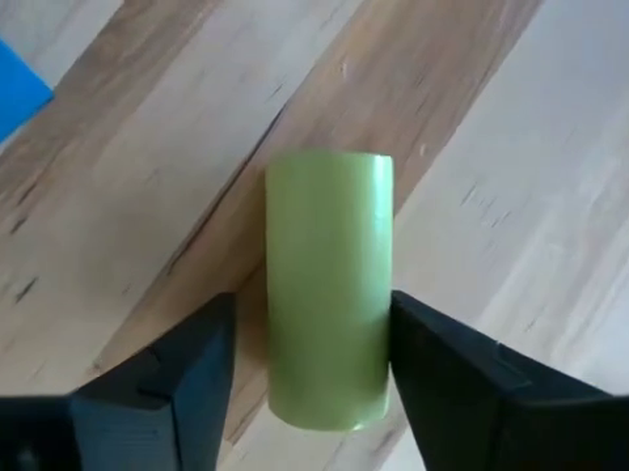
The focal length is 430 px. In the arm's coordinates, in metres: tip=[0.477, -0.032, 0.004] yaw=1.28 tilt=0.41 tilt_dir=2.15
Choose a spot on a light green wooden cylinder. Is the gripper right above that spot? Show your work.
Light green wooden cylinder: at (326, 288)
Going straight down, the gripper lands at: (316, 308)
Gap right in the picture ≈ -0.004 m
Gap up in the picture ≈ 0.008 m
Picture right, in the arm's axes = (cos(yaw), sin(yaw)) = (cos(1.28), sin(1.28)) = (0.287, 0.958)
Picture up, in the arm's axes = (-sin(yaw), cos(yaw)) = (-0.958, 0.287)
Move = gap right × picture right + gap up × picture up = -0.004 × (0.287, 0.958) + 0.008 × (-0.958, 0.287) = (-0.009, -0.002) m
Goal = tip + move = (0.477, -0.032) + (-0.009, -0.002) = (0.468, -0.034) m
Distance to move = √((-0.009)² + (-0.002)²) = 0.009 m
Lined up (within 0.02 m)? 0.009 < 0.02, so yes
